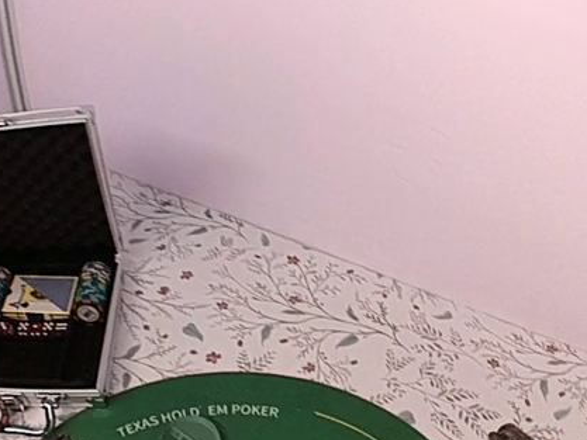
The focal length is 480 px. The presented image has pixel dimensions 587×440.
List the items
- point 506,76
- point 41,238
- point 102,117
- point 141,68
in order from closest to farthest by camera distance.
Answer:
1. point 506,76
2. point 41,238
3. point 141,68
4. point 102,117

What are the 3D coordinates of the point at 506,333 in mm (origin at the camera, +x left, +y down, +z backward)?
(-270, 144, -558)

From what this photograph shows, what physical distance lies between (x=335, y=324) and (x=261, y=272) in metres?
0.129

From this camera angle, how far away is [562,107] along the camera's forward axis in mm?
419

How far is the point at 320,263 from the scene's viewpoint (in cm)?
65.5

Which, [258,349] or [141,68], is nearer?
[258,349]

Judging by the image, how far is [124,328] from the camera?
0.538 meters

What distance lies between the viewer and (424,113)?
1.641ft

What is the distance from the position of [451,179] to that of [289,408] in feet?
1.002

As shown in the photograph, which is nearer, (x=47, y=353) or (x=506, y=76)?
(x=506, y=76)

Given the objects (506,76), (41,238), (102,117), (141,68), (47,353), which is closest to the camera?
(506,76)

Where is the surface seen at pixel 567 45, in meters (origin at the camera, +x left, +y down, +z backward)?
(-0.264, -0.166, -0.388)

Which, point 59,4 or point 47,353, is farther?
point 59,4

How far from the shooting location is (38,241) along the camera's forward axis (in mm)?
565

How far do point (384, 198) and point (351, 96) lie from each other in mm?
133

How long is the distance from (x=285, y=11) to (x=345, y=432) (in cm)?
46.1

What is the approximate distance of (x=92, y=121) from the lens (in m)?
0.466

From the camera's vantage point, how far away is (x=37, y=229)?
1.814 ft

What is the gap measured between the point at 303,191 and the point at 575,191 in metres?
0.343

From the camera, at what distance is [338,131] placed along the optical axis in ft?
1.855

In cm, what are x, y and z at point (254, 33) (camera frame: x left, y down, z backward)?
(4.7, -22.7, -55.2)

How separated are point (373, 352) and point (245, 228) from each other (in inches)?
10.92

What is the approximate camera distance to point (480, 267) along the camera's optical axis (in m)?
0.559
